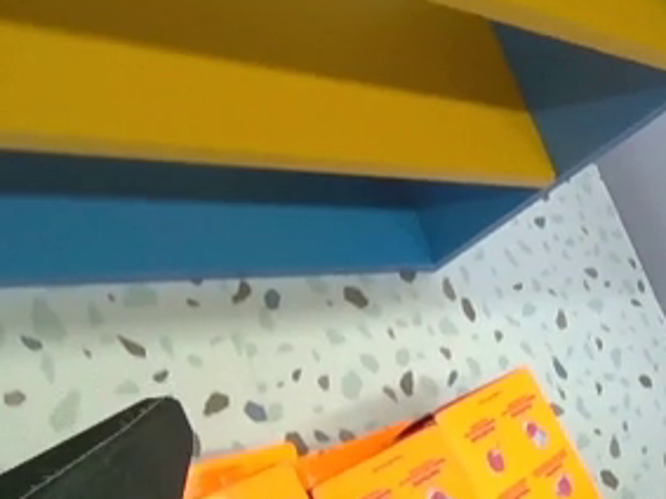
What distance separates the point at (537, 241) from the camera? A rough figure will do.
Somewhere near 83 centimeters.
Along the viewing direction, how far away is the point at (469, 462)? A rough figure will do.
52 centimeters.
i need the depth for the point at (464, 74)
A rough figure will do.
Estimated at 61 centimeters.
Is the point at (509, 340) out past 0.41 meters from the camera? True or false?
True
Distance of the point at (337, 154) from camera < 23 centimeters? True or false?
False
